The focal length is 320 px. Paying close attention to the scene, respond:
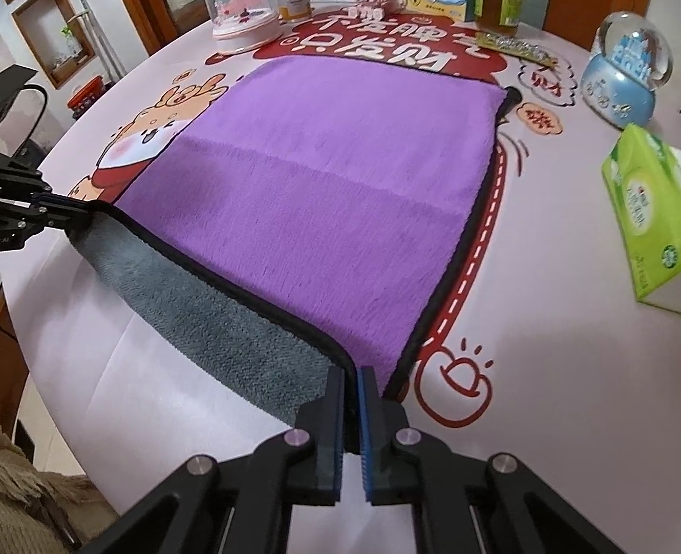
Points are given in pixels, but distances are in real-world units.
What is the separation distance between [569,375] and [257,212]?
0.225 m

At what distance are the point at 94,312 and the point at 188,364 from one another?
113 millimetres

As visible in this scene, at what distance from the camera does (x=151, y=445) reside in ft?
0.487

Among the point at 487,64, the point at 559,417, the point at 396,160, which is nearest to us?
the point at 559,417

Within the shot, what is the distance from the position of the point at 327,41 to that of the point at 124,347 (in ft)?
1.395

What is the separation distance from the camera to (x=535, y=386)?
0.462 ft

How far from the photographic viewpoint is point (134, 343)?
0.179m

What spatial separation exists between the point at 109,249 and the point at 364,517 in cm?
24.9

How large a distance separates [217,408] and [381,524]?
0.109 m

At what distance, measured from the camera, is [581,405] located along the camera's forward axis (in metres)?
0.131

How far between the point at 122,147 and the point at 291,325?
0.347 m

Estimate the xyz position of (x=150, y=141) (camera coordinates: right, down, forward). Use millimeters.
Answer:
(-218, -157, 286)

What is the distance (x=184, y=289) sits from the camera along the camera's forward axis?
0.162 metres

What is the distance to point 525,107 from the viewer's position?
244 mm

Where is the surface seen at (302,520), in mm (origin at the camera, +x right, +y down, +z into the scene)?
(-21, 125, 125)

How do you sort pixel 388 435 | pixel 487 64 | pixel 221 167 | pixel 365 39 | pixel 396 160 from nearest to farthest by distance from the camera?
pixel 388 435 < pixel 396 160 < pixel 221 167 < pixel 487 64 < pixel 365 39

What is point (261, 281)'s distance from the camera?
0.182 metres

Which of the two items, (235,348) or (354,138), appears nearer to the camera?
(235,348)

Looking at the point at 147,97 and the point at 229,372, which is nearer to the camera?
the point at 229,372

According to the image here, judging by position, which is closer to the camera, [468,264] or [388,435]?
[388,435]

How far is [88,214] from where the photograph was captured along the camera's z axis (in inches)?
7.92

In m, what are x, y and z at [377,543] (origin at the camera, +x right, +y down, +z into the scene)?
(0.018, 0.135, 0.116)

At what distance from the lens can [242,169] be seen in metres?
0.229
